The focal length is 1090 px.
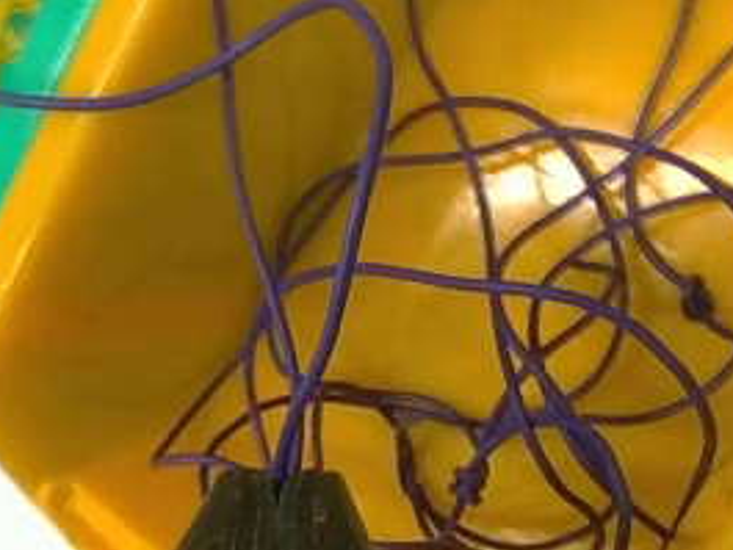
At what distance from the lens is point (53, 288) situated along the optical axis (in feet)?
0.556

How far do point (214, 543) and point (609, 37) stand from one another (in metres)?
0.128

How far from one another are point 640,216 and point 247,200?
0.070m

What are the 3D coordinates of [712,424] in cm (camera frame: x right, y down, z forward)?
(6.0, 2.6, 18.9)

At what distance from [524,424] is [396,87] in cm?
7.0

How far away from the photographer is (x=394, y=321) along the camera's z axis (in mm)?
217

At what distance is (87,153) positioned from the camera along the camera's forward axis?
159 millimetres

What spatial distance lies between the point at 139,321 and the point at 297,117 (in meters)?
0.046

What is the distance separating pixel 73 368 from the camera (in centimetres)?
18.6

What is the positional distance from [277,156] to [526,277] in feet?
0.169

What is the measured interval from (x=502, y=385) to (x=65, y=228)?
3.49 inches

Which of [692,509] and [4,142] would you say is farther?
[692,509]

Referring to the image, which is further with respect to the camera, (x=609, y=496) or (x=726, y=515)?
(x=609, y=496)

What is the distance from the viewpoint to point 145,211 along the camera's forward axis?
0.177m

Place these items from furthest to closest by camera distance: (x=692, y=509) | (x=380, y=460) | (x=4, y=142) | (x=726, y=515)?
(x=380, y=460), (x=692, y=509), (x=4, y=142), (x=726, y=515)

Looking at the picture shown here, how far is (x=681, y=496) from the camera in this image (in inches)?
7.51

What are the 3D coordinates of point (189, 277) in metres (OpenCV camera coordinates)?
(-0.033, 0.001, 0.200)

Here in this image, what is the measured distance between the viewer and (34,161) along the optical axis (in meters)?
0.162

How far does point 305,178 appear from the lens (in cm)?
21.0

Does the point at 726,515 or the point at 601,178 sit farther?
the point at 601,178

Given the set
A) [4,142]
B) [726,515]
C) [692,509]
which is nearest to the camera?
[726,515]

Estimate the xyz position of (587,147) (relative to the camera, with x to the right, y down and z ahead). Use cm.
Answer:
(4.0, -2.3, 20.1)

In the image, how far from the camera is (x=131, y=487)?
204mm
